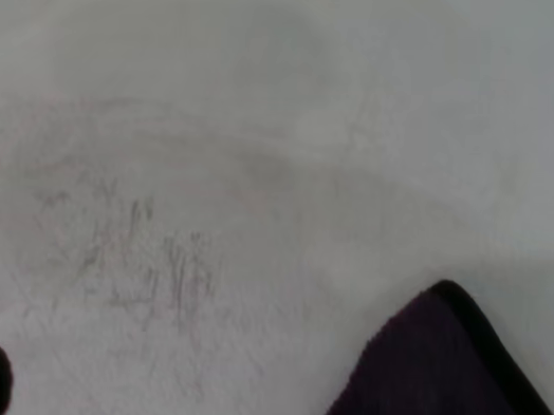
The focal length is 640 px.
Input: Report the depth value at the surface at <55, 48>. (in m) Leave out the unit.
Output: 0.234
Input: What's the camera depth reading for the surface at <471, 175>? (in m) Leave out the unit.
Output: 0.221
Input: how far away is the surface at <476, 210> from the surface at <259, 337>
(in m) Leave out the unit.
Output: 0.084
